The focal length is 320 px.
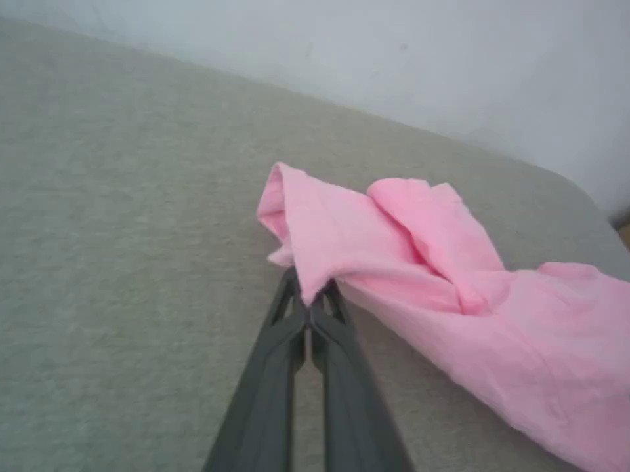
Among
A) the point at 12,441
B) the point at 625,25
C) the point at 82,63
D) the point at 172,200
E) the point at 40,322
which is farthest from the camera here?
the point at 625,25

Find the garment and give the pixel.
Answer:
(360,261)

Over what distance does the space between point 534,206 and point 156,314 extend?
1.487 ft

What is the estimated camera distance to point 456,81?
49.4 cm

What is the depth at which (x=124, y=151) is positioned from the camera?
0.21 m

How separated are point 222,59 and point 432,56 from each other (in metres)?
0.30

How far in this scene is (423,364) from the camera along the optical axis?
214 mm

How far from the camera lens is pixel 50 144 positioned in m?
0.20

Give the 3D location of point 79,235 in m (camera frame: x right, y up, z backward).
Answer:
(-0.126, 0.000, -0.172)

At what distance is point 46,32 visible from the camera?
0.26 metres

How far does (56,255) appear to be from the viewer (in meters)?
0.16

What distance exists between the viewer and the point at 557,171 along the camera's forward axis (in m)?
0.70

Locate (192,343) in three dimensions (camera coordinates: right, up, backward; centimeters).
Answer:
(-6.3, -5.5, -16.7)

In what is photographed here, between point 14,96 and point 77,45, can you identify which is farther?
point 77,45

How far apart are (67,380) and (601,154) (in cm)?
92.7

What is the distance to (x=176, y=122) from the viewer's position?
24.8 centimetres

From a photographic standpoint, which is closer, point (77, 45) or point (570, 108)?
point (77, 45)

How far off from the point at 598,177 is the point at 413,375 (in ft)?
2.73
